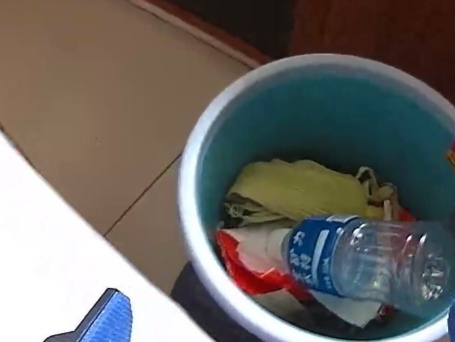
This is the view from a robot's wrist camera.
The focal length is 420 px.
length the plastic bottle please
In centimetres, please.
In real life, the plastic bottle is about 12.8 centimeters long.
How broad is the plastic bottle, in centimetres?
The plastic bottle has a width of 5.7 centimeters.
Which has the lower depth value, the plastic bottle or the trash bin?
Of the plastic bottle and the trash bin, nearest the camera position is the plastic bottle.
